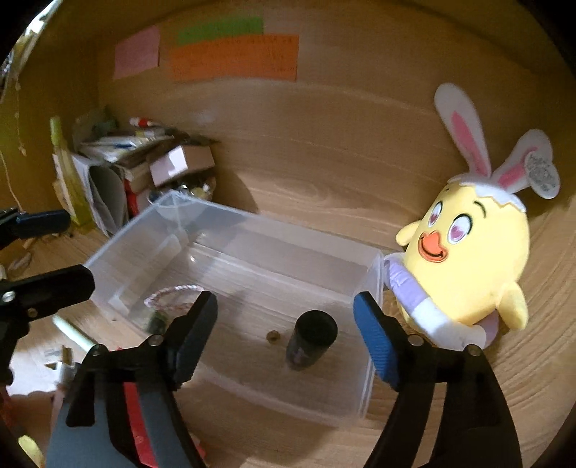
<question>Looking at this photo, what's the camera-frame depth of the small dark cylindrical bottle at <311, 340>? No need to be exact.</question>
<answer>Estimated at 12 cm.</answer>
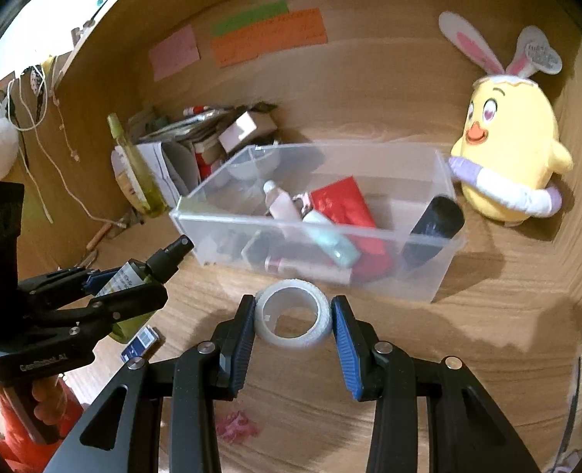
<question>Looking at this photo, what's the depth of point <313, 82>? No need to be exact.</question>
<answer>Estimated at 32 cm.</answer>
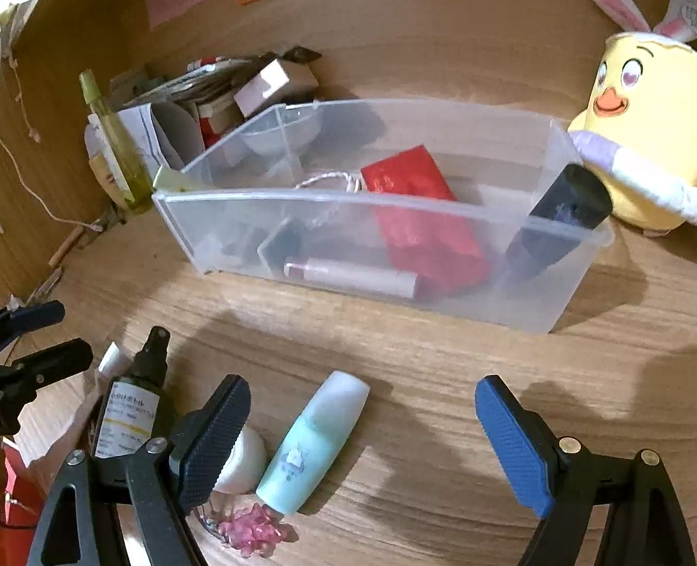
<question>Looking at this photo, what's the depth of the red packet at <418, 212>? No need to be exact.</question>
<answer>Estimated at 12 cm.</answer>
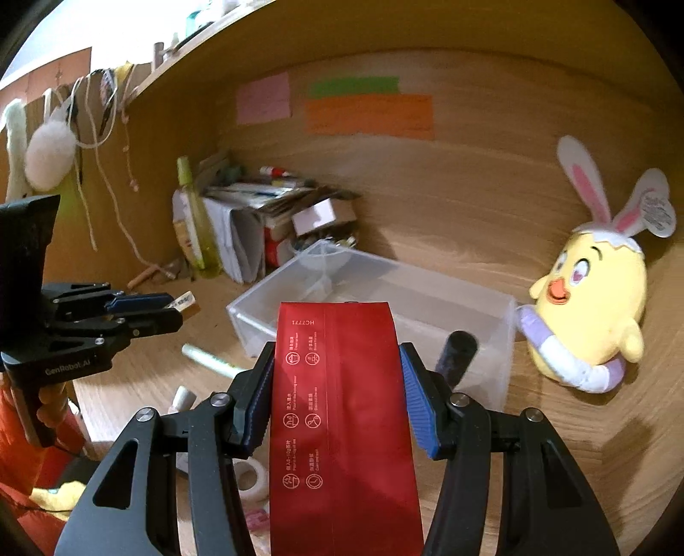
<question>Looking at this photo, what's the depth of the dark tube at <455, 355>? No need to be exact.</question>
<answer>Estimated at 17 cm.</answer>
